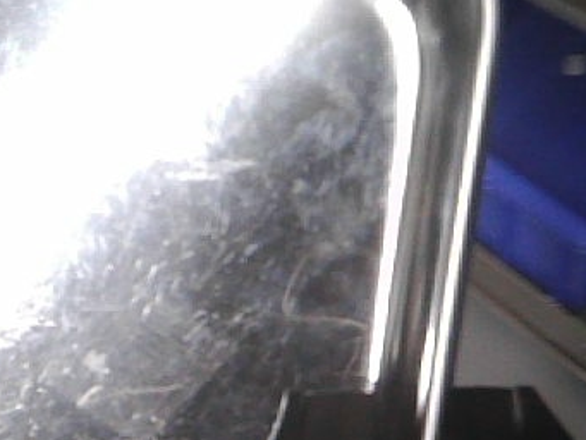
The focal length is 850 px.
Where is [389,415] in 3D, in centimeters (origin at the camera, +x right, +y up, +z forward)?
(1.3, -2.6, 11.3)

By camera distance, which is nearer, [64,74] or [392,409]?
[392,409]

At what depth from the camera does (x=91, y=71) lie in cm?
16.9

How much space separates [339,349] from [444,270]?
0.117 feet

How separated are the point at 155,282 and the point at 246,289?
0.055ft

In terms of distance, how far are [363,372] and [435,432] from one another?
0.155ft

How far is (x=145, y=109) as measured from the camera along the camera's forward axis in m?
0.166

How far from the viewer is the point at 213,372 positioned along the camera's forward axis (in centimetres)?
15.9

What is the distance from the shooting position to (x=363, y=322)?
152mm

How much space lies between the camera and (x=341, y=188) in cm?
15.6

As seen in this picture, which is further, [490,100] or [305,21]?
[305,21]

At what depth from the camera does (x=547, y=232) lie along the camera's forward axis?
80.2 cm

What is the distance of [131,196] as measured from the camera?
0.163 meters

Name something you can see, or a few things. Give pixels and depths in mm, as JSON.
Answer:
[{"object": "silver tray", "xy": [102, 227], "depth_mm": 163}]

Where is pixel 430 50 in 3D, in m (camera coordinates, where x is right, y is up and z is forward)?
(0.025, 0.030, 0.151)

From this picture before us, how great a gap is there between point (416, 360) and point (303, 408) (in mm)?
22

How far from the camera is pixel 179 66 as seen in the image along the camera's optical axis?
166 mm
